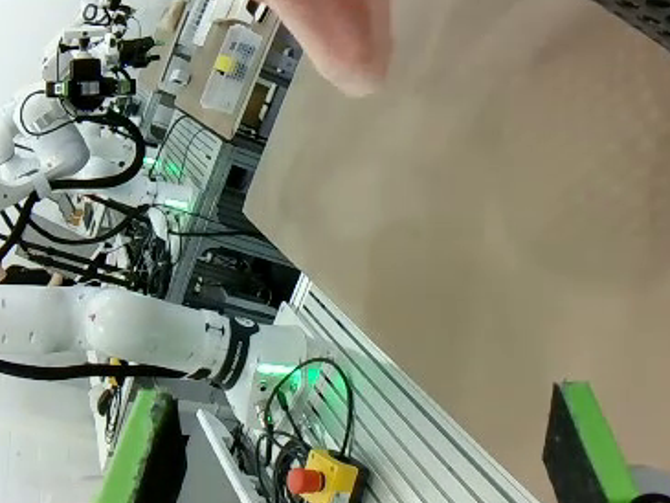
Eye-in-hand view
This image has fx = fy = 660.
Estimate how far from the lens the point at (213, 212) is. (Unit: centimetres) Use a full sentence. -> From where the picture was taken, the point at (213, 212) is about 212.9 cm away.
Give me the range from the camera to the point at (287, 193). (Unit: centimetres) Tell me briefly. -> The point at (287, 193) is at a depth of 110.2 cm.
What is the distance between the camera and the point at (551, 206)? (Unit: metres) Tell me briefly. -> The point at (551, 206) is at a depth of 0.568 m.
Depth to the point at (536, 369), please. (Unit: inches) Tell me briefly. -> The point at (536, 369) sits 20.9 in from the camera.
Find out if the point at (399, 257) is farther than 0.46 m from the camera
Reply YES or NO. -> YES
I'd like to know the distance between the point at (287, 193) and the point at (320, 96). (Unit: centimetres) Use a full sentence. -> The vector from the point at (287, 193) to the point at (320, 96) has a length of 17.2 cm.
